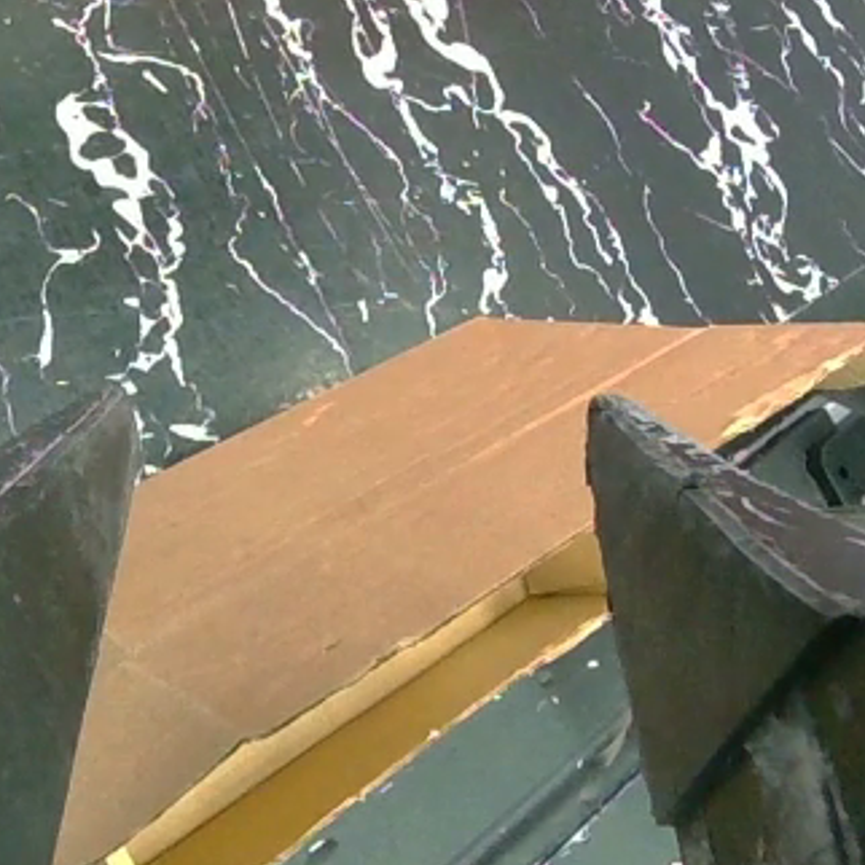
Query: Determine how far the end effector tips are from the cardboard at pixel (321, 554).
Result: About 8.0 cm.
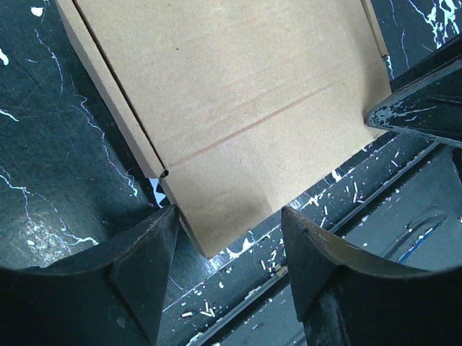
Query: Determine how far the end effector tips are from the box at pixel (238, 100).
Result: About 6.0 cm.
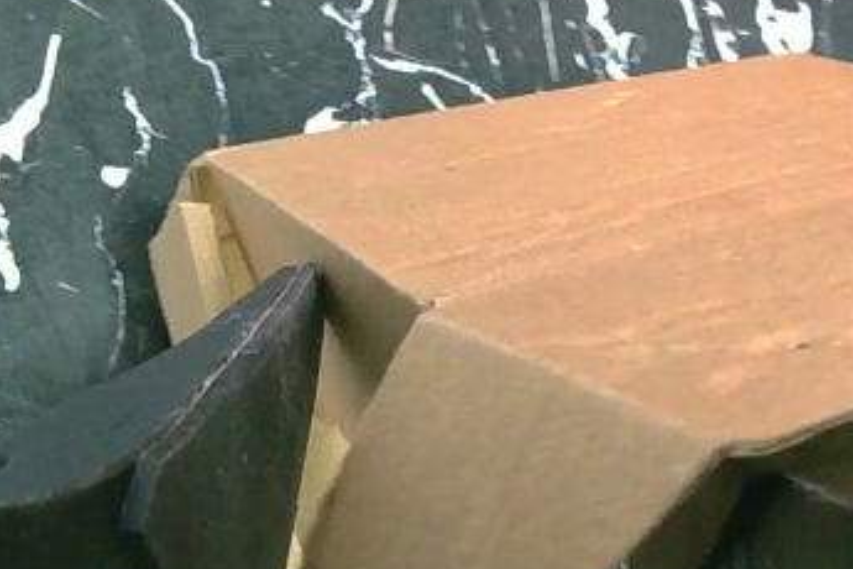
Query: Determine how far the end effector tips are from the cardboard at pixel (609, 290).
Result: About 3.5 cm.
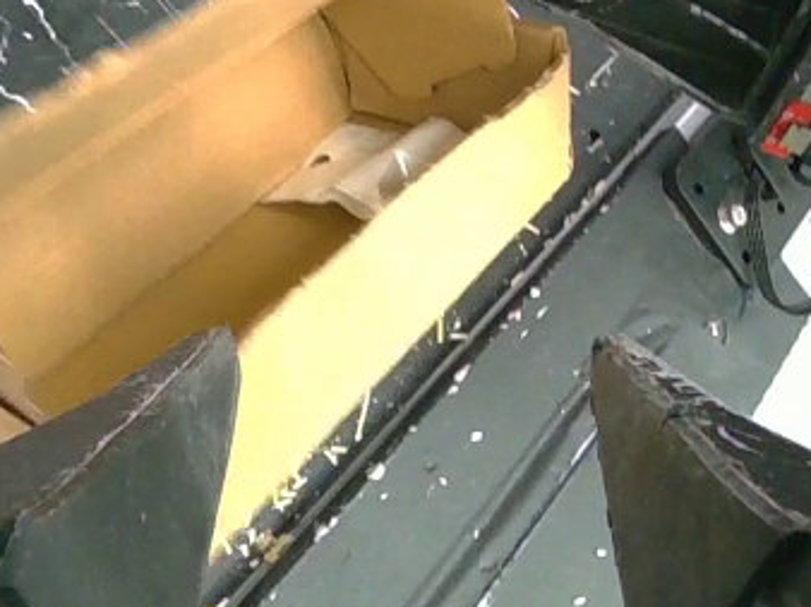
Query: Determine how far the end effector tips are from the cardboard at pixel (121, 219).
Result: About 16.2 cm.
